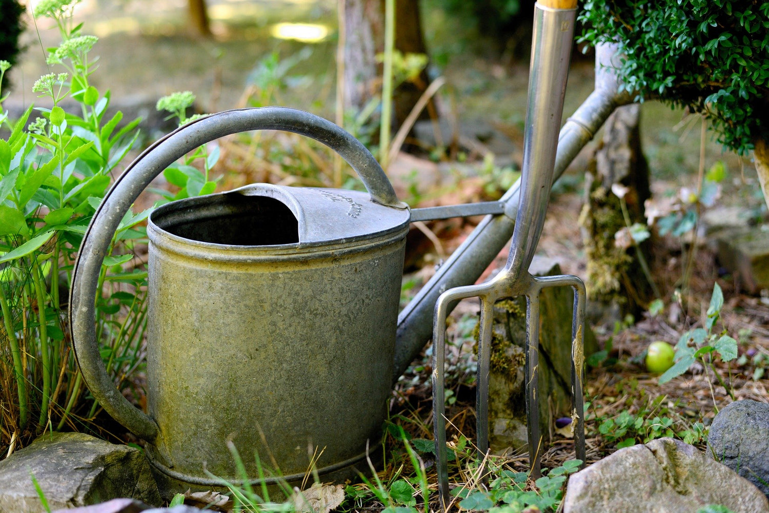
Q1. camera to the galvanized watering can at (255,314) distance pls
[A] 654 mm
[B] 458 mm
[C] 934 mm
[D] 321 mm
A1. C

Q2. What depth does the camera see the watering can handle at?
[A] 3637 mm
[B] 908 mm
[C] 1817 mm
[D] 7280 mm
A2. B

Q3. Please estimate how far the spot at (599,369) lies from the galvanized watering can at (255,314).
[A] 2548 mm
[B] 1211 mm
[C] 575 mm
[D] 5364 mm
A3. C

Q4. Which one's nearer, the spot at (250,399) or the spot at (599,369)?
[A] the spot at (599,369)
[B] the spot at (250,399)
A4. B

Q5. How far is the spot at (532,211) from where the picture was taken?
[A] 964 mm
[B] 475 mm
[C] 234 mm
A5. A

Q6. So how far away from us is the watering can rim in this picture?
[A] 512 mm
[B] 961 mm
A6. B

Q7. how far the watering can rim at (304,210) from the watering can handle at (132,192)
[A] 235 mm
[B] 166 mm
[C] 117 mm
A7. B

